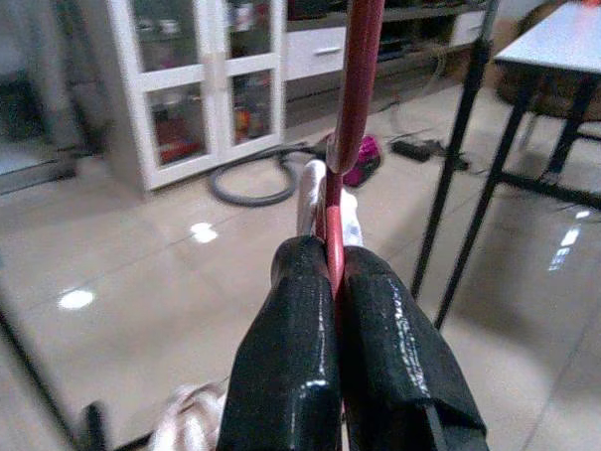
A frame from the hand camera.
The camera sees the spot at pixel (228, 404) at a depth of 6.1 cm.
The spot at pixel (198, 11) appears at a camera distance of 131.0 cm.
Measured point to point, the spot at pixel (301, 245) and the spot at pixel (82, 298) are 118.6 cm apart.
